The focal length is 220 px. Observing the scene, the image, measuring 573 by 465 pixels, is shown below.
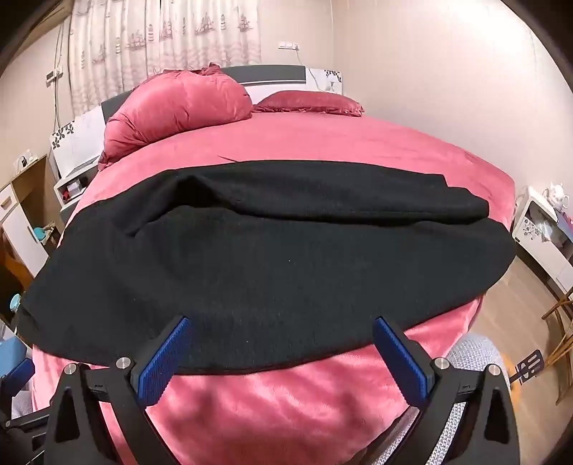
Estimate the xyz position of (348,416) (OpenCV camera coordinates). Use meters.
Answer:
(0.056, 0.143, 0.135)

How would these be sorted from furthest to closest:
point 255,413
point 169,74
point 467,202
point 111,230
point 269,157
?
point 169,74, point 269,157, point 467,202, point 111,230, point 255,413

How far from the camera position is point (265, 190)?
334 mm

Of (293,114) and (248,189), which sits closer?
(248,189)

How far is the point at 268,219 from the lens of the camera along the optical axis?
0.31m

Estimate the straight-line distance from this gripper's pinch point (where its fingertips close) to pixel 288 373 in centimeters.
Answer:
8.6

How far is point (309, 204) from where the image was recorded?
31.0cm

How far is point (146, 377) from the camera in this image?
63 mm

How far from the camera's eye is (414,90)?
4.404ft

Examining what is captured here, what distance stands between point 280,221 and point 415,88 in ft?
6.92

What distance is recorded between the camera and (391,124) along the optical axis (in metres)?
1.00

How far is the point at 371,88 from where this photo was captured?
5.633 ft

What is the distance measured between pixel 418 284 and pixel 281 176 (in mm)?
259

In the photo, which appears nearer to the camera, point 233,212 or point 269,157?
point 233,212

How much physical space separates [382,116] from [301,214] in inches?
87.68

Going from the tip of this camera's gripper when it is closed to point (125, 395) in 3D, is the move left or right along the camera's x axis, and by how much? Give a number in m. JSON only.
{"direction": "left", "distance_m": 0.057}

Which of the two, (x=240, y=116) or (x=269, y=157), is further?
(x=240, y=116)

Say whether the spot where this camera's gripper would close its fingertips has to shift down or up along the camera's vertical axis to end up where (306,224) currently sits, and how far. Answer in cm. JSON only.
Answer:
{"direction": "up", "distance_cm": 6.6}

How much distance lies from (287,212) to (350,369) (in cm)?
21.6

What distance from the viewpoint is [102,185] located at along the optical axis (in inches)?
21.35

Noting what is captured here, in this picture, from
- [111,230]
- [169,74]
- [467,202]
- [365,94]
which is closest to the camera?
[111,230]

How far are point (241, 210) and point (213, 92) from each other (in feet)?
3.40

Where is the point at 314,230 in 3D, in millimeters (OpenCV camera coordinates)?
(45, -21, 295)

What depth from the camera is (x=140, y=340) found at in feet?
0.56

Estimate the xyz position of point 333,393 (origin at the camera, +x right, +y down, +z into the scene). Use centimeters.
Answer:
(4.4, 12.6, 15.2)

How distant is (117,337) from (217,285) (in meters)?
0.13

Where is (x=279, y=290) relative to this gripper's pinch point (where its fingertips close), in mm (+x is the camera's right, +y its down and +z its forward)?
(-4, 11, 99)
